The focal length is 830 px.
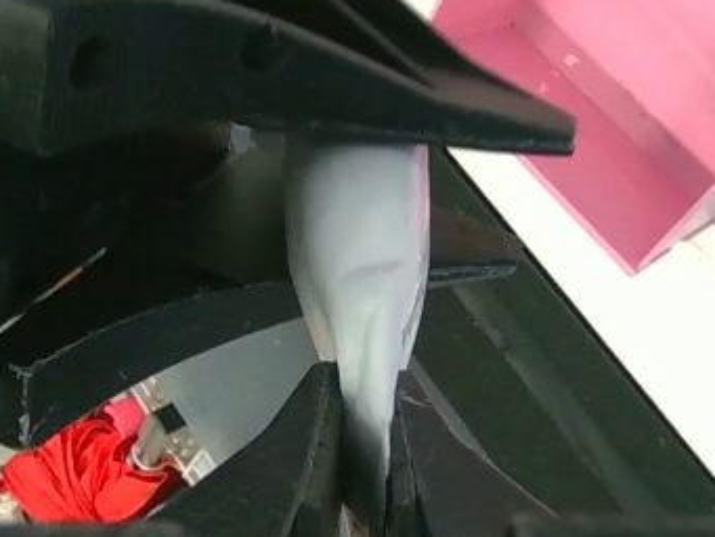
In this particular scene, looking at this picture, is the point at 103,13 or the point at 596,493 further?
the point at 596,493

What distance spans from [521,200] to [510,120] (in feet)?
1.011

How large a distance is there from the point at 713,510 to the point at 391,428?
0.394 metres

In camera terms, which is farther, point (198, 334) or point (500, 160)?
point (500, 160)

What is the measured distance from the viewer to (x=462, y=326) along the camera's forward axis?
0.533m

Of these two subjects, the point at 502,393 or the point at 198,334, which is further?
the point at 502,393

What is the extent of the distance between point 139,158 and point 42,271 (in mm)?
32

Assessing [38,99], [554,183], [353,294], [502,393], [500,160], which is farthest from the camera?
[502,393]

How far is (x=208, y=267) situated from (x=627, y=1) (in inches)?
11.47

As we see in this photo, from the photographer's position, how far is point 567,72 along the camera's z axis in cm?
41.4

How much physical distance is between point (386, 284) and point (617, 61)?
0.989 ft

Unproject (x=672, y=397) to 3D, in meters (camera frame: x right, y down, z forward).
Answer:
(0.168, 0.069, 0.435)

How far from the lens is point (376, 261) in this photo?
0.140 m

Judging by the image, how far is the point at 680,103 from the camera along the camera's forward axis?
37.7 centimetres

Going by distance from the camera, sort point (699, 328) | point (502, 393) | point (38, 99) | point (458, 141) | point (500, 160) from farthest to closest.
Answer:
point (502, 393)
point (500, 160)
point (699, 328)
point (458, 141)
point (38, 99)

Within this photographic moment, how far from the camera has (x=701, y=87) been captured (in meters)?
0.367

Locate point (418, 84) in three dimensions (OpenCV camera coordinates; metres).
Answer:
(0.012, -0.035, 0.158)

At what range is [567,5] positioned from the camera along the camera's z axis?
0.402 m

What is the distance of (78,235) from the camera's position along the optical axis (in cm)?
15.7

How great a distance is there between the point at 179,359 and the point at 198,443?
0.743 metres

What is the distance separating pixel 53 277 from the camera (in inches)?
6.02

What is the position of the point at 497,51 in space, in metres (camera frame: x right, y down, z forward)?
(0.070, -0.108, 0.409)

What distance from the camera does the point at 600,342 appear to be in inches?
18.12
